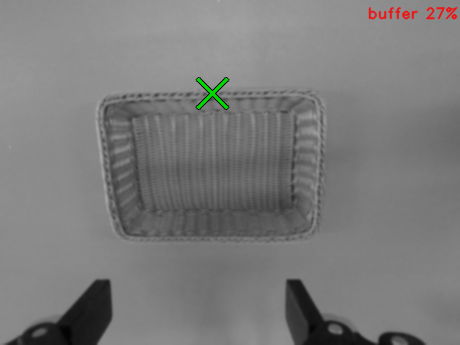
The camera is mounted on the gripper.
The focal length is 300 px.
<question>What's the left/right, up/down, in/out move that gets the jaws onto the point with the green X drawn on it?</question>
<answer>1 mm right, 155 mm up, 281 mm forward</answer>
